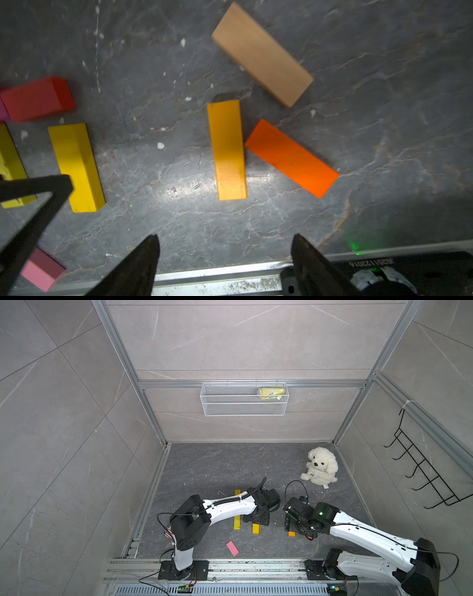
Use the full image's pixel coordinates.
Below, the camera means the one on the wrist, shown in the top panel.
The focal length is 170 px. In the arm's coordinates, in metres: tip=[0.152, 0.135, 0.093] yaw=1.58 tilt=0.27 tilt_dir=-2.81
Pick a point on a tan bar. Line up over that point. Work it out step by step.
Tan bar: pixel (261, 53)
Where the gripper would land: (237, 186)
Gap right in the image ≈ 0.018 m
Gap up in the image ≈ 0.114 m
Image right, in the arm's axes = (cos(yaw), sin(yaw)) = (cos(1.58), sin(1.58)) = (-0.009, 1.000)
Image up, in the arm's axes = (-sin(yaw), cos(yaw)) = (-1.000, -0.009)
Move = gap right × image right + gap up × image up = 0.018 × (-0.009, 1.000) + 0.114 × (-1.000, -0.009) = (-0.114, 0.017) m
New position = tip + move = (0.152, 0.135) + (-0.114, 0.017) = (0.038, 0.152) m
Distance to move = √((-0.114)² + 0.017²) = 0.115 m
Lined up already (within 0.02 m)? 0.115 ≥ 0.02, so no
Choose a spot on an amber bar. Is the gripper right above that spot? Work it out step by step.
Amber bar: pixel (228, 151)
Where the gripper would land: (237, 186)
Gap right in the image ≈ -0.010 m
Gap up in the image ≈ 0.034 m
Image right, in the arm's axes = (cos(yaw), sin(yaw)) = (cos(1.58), sin(1.58)) = (-0.009, 1.000)
Image up, in the arm's axes = (-sin(yaw), cos(yaw)) = (-1.000, -0.009)
Move = gap right × image right + gap up × image up = -0.010 × (-0.009, 1.000) + 0.034 × (-1.000, -0.009) = (-0.034, -0.010) m
New position = tip + move = (0.152, 0.135) + (-0.034, -0.010) = (0.118, 0.125) m
Distance to move = √((-0.034)² + (-0.010)²) = 0.035 m
Lined up (within 0.02 m)? 0.035 ≥ 0.02, so no
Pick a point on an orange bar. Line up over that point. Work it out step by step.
Orange bar: pixel (291, 157)
Where the gripper would land: (237, 186)
Gap right in the image ≈ 0.050 m
Gap up in the image ≈ 0.030 m
Image right, in the arm's axes = (cos(yaw), sin(yaw)) = (cos(1.58), sin(1.58)) = (-0.009, 1.000)
Image up, in the arm's axes = (-sin(yaw), cos(yaw)) = (-1.000, -0.009)
Move = gap right × image right + gap up × image up = 0.050 × (-0.009, 1.000) + 0.030 × (-1.000, -0.009) = (-0.030, 0.050) m
New position = tip + move = (0.152, 0.135) + (-0.030, 0.050) = (0.122, 0.185) m
Distance to move = √((-0.030)² + 0.050²) = 0.058 m
Lined up already (within 0.02 m)? 0.058 ≥ 0.02, so no
